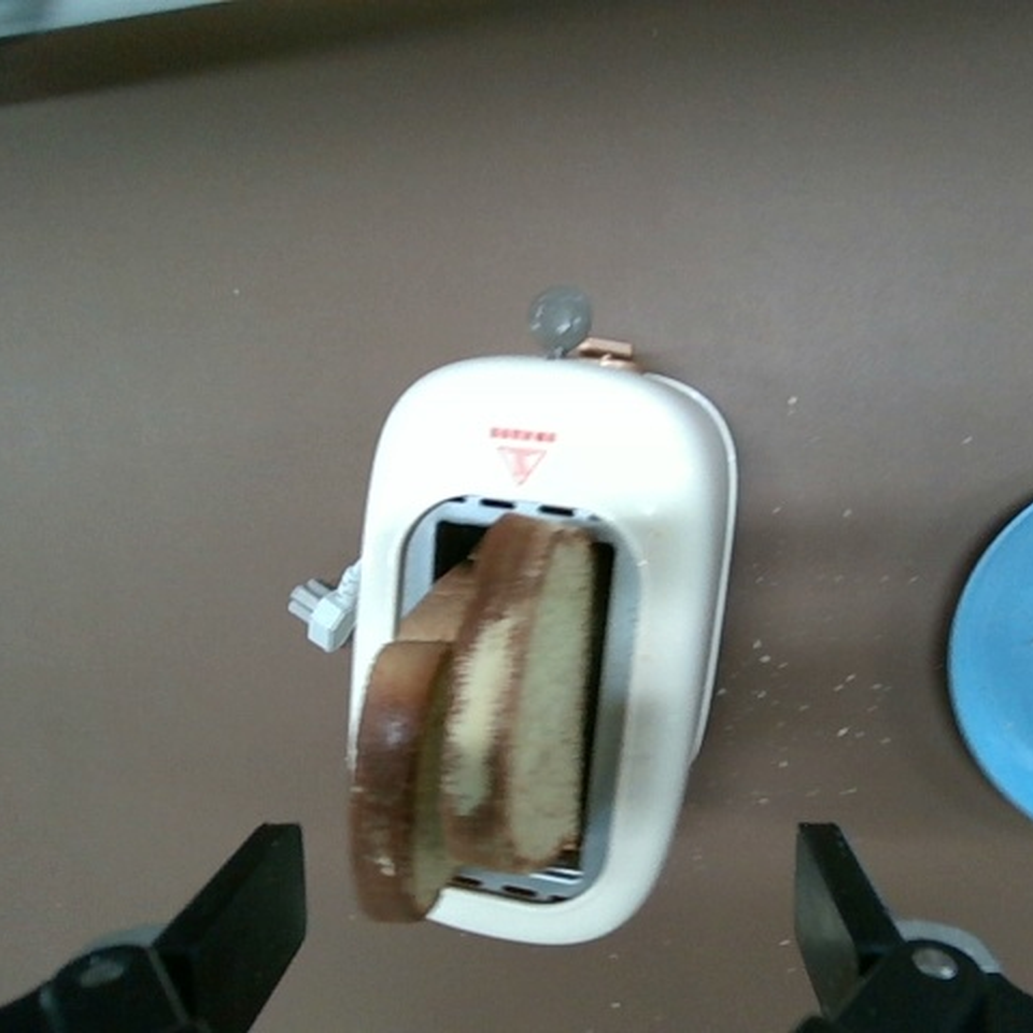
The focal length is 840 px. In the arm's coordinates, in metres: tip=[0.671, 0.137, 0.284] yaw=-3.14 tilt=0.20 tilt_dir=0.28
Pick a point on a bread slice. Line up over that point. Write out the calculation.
Bread slice: at (519, 687)
Spot straight below the gripper: (647, 651)
Offset right in the image ≈ -0.023 m
Offset up in the image ≈ 0.012 m (measured parallel to the ground, though from here the point appears below the landing spot)
Image right, in the arm's axes = (cos(yaw), sin(yaw)) = (cos(-3.14), sin(-3.14)) = (-1.000, -0.002)
Image up, in the arm's axes = (-sin(yaw), cos(yaw)) = (0.002, -1.000)
Move = offset right × image right + offset up × image up = -0.023 × (-1.000, -0.002) + 0.012 × (0.002, -1.000) = (0.023, -0.012) m
Target = tip + move = (0.671, 0.137) + (0.023, -0.012) = (0.694, 0.125) m
Length of the move = √(0.023² + (-0.012)²) = 0.026 m
Lined up before moving (within 0.02 m)? 0.026 ≥ 0.02, so no
